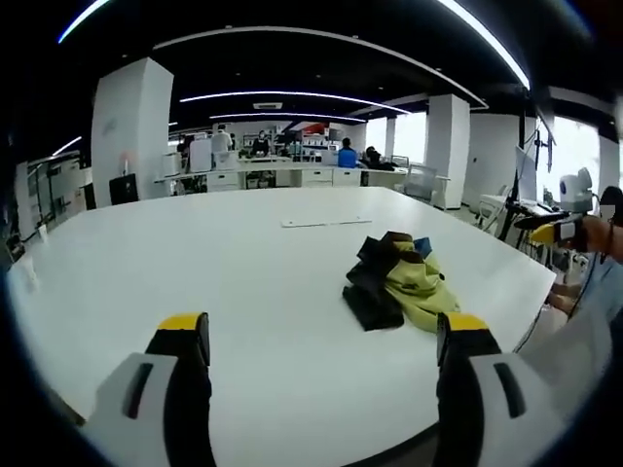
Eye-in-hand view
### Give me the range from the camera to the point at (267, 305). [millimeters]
around 295 mm

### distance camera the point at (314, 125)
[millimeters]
around 6211 mm

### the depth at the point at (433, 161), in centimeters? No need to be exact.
around 413 cm

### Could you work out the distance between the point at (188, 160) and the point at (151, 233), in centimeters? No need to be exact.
around 198 cm

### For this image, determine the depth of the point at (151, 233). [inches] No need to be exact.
around 20 in

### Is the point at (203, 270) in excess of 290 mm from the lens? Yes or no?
yes

